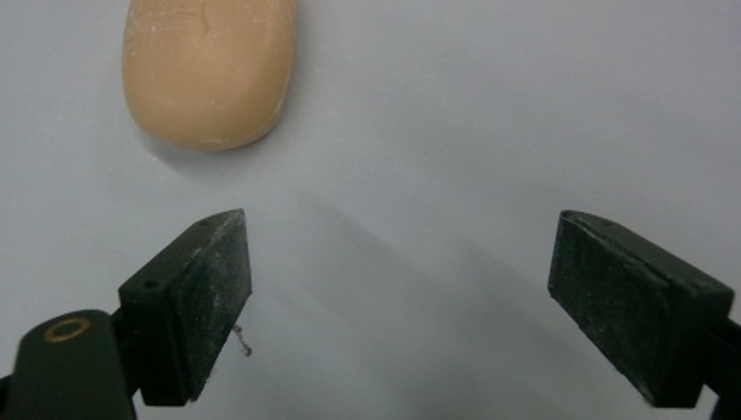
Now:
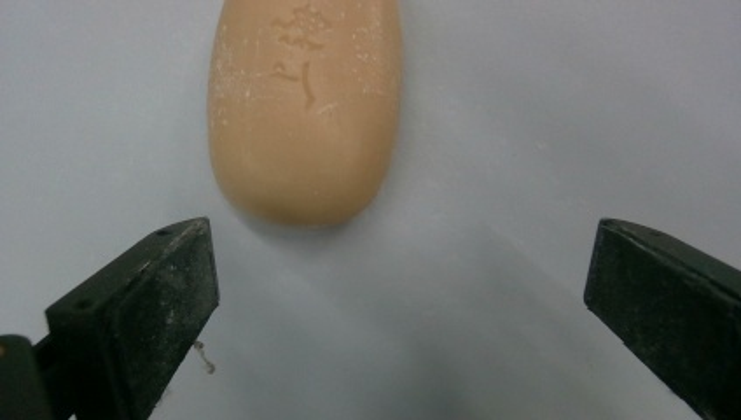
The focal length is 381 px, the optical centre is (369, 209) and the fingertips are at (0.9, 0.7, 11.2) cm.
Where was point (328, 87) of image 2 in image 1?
[222, 18]
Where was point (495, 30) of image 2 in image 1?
out of view
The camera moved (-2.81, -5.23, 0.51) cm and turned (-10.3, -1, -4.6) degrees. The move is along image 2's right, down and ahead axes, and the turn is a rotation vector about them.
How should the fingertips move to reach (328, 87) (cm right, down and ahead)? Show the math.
Match in image 1: (222, 18)
Lens distortion: small
With the camera's turn undone = (222, 18) rotated by (10.3, 1, 4.6) degrees = (233, -88)
Shift in y = -88 - 87 = -175 px
Pixels from centre = -88 - 209 = -297 px
Depth = (focal length · move down - pixels from centre · move ahead) / shift = (381 · (-5.23) - (-297) · 0.51) / (-175) = (-1992.63 - (-151.47)) / (-175) = -1841.16 / (-175) = 10.5 cm
Right of the camera = (x - centre x) · depth / focal length = (328 - 369) · 10.5 / 381 = -1.1 cm
Down from the camera = (y - centre y) · depth / focal length = (87 - 209) · 10.5 / 381 = -3.4 cm
Offset = (right, down, depth) - fingertips = (-1.1, -3.4, 10.5) - (0.9, 0.7, 11.2) = (-2.0, -4.1, -0.7) cm
Between the fingers? no
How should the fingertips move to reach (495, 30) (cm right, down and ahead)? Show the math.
Match in image 1: out of view, so can't triangulate
Depth by eye ≈ 13.1 cm
Right of the camera = (x - centre x) · depth / focal length = (495 - 369) · 13.1 / 381 = 4.3 cm
Down from the camera = (y - centre y) · depth / focal length = (30 - 209) · 13.1 / 381 = -6.2 cm
Offset = (right, down, depth) - fingertips = (4.3, -6.2, 13.1) - (0.9, 0.7, 11.2) = (3.4, -6.9, 1.9) cm
Between the fingers? no
